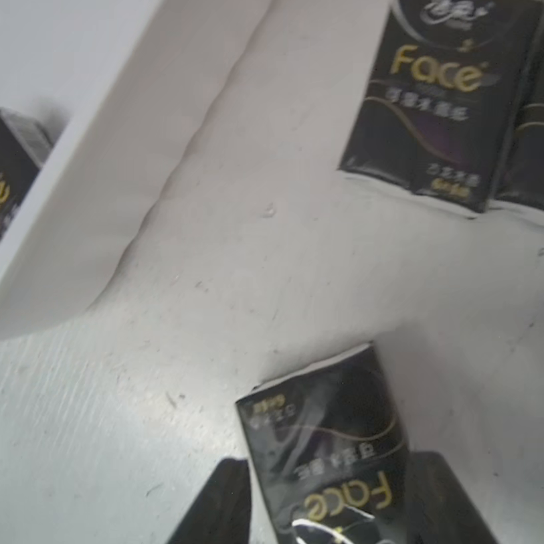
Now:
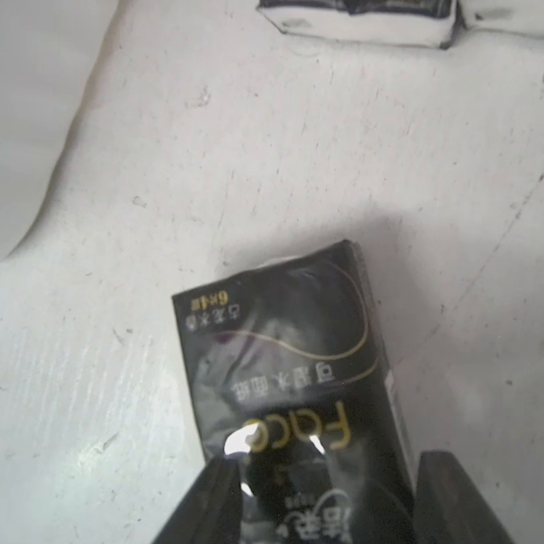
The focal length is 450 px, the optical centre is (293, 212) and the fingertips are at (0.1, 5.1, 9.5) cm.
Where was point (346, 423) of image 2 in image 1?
[387, 487]
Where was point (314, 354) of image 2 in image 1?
[357, 437]
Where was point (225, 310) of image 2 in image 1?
[283, 410]
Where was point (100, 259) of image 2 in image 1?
[159, 331]
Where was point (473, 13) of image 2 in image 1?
[497, 205]
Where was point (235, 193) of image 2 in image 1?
[290, 295]
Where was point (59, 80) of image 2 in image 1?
[147, 182]
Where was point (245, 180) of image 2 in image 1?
[299, 286]
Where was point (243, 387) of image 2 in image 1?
[303, 469]
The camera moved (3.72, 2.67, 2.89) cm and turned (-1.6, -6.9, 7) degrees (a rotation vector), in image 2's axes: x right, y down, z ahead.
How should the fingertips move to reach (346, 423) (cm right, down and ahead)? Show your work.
Same point in image 1: (387, 487)
Lens distortion: small
Corrected for the turn = (387, 487) rotated by (1.6, 6.9, -7) degrees = (476, 463)
Disparity in x = 476 - 346 = 130 px
Pixels from centre = 476 - 293 = 183 px
Depth = (focal length × move right - pixels from centre × move ahead) / disparity = (450 × 3.72 - 183 × 2.89) / 130 = (1674 - 528.87) / 130 = 1145.13 / 130 = 8.8 cm
Right of the camera ≈ 1.0 cm
Down from the camera ≈ 3.8 cm
From the fingertips = (right, down, depth) - fingertips = (1.0, 3.8, 8.8) - (0.1, 5.1, 9.5) = (0.9, -1.3, -0.7) cm
Between the fingers? maybe
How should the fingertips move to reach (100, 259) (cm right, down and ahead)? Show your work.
Same point in image 1: (159, 331)
Lens distortion: small
Corrected for the turn = (159, 331) rotated by (1.6, 6.9, -7) degrees = (231, 326)
Disparity in x = 231 - 100 = 131 px
Pixels from centre = 231 - 293 = -62 px
Depth = (focal length × move right - pixels from centre × move ahead) / disparity = (450 × 3.72 - (-62) × 2.89) / 131 = (1674 - (-179.18)) / 131 = 1853.18 / 131 = 14.1 cm
Right of the camera = (x - centre x) × depth / focal length = (100 - 293) × 14.1 / 450 = -6.0 cm
Down from the camera = (y - centre y) × depth / focal length = (259 - 212) × 14.1 / 450 = 1.5 cm
From the fingertips = (right, down, depth) - fingertips = (-6.0, 1.5, 14.1) - (0.1, 5.1, 9.5) = (-6.1, -3.6, 4.6) cm
Between the fingers? no
